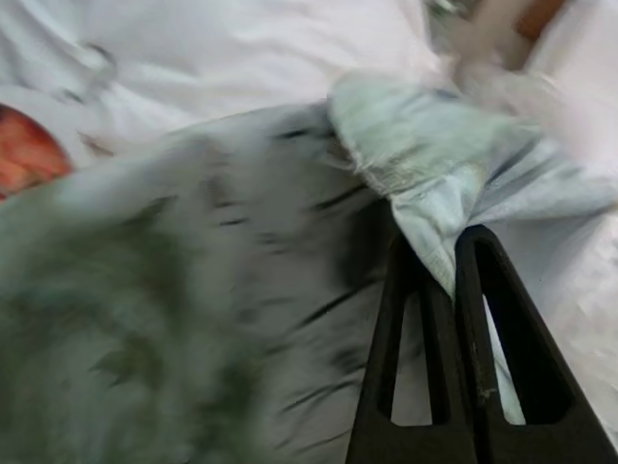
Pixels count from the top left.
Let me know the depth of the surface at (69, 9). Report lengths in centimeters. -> 86.3 centimeters
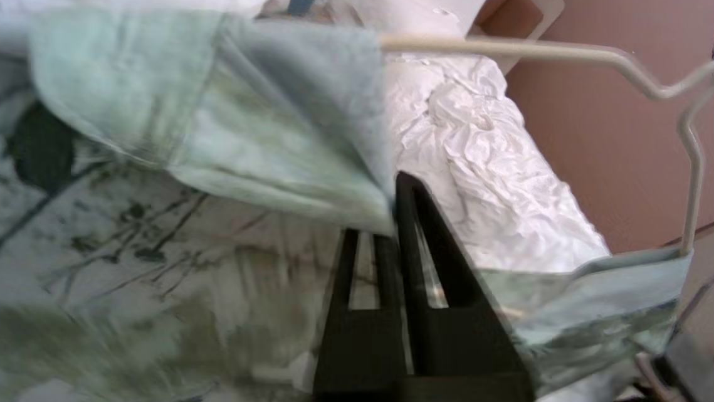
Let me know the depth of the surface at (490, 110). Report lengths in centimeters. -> 153.8 centimeters
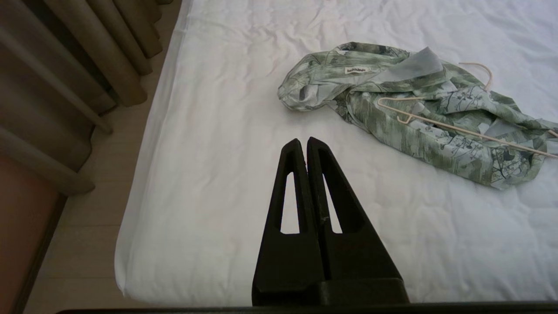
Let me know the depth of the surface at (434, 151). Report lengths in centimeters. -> 49.3 centimeters
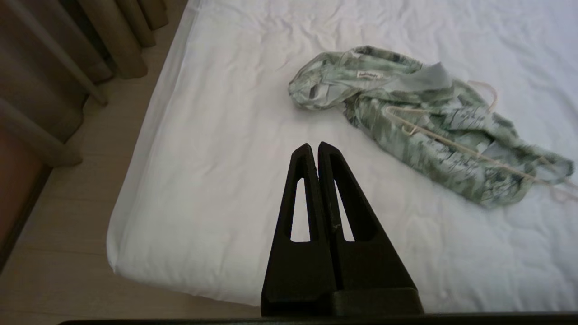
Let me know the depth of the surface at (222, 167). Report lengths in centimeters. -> 56.5 centimeters
